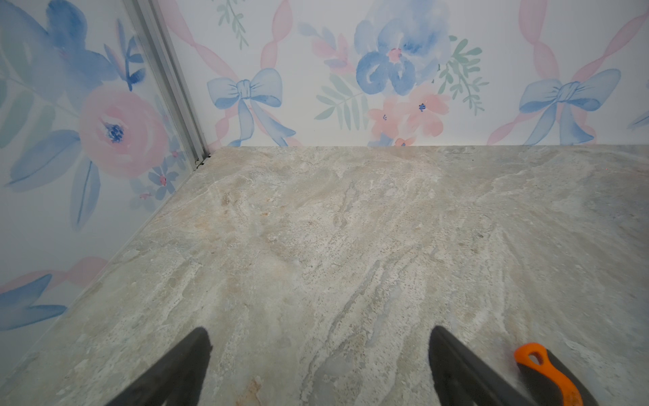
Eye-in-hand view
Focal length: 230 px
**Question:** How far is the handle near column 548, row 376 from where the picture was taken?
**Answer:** The camera is 14.2 cm from the handle near column 548, row 376.

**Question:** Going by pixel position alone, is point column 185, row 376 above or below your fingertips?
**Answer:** Point column 185, row 376 appears below the fingertips in the image.

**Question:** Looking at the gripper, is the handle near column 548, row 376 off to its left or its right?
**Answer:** Easy: right.

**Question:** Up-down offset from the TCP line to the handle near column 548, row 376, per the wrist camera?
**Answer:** Jog 6.4 cm down.

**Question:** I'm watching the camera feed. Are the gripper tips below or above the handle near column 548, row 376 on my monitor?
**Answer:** The gripper tips appear above the handle near column 548, row 376 in the frame.

